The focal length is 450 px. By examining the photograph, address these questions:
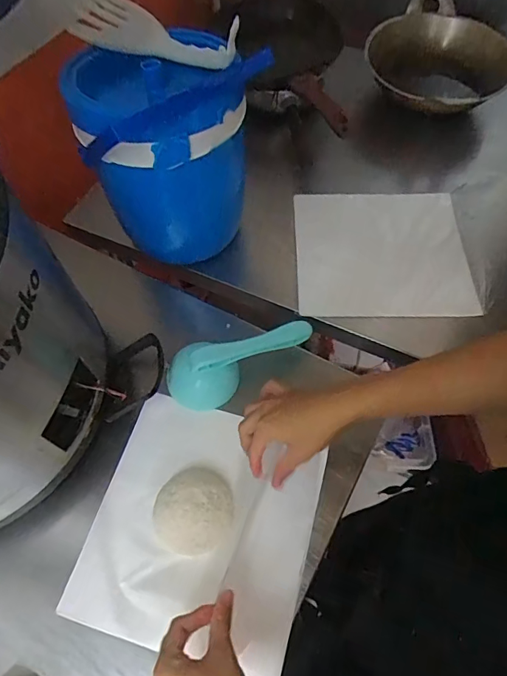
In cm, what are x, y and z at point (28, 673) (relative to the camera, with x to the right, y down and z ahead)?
(-24.2, 36.1, 48.2)

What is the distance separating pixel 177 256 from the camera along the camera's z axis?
2.376 ft

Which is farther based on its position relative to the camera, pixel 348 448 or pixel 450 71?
pixel 450 71

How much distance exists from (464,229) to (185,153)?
48.2cm

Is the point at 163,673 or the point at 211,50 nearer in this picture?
the point at 163,673

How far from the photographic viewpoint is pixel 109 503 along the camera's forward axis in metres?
0.544

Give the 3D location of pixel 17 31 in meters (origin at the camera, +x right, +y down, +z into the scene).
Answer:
(-0.458, -0.594, 0.869)

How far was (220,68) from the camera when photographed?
1.757 feet

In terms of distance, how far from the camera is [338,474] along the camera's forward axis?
55.7 centimetres

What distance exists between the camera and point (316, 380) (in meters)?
0.653

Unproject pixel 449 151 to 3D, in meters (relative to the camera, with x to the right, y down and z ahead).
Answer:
(0.412, -0.392, 0.942)

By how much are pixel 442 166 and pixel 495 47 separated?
259 mm

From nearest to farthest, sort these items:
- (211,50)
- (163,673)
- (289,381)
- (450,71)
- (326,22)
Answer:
1. (163,673)
2. (211,50)
3. (289,381)
4. (450,71)
5. (326,22)

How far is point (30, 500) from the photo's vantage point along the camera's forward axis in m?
0.531

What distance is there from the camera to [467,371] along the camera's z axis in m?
0.403

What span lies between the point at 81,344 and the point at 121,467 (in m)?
0.163

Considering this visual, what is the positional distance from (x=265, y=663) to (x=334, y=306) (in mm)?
456

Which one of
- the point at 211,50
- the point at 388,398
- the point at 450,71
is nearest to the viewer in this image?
the point at 388,398

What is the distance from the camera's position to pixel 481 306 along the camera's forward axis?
0.669 m

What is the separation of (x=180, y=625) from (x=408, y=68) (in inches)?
44.98

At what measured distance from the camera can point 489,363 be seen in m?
0.397

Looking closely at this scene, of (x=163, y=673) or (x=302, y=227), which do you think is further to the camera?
(x=302, y=227)

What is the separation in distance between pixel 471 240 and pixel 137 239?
538 millimetres
